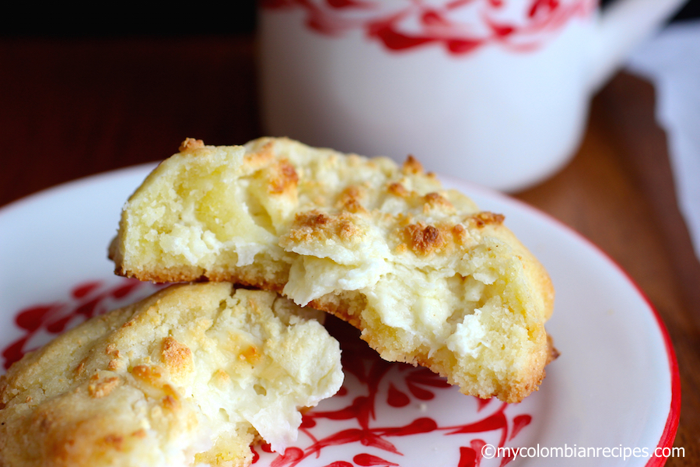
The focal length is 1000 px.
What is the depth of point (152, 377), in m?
0.167
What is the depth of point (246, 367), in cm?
17.9
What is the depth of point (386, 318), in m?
0.177
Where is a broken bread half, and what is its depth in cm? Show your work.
Pixel: (349, 253)
Edge pixels: (144, 181), (545, 318)
Span in the image = sqrt((545 - 144)^2 + (318 - 181)^2) = 424 px
Physical span: about 7.8 cm
Depth = focal length * physical span / span in the image = 1000 * 7.8 / 424 = 18.4 cm
